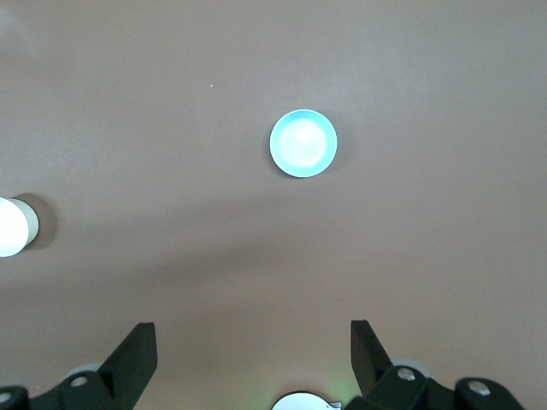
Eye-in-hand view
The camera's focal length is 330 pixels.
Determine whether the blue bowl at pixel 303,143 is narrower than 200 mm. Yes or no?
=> Yes
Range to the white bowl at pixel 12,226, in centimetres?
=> Approximately 62.7 cm
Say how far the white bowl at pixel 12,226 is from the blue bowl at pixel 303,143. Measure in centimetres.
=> Approximately 57.9 cm
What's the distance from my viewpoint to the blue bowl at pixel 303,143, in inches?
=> Approximately 24.6 in
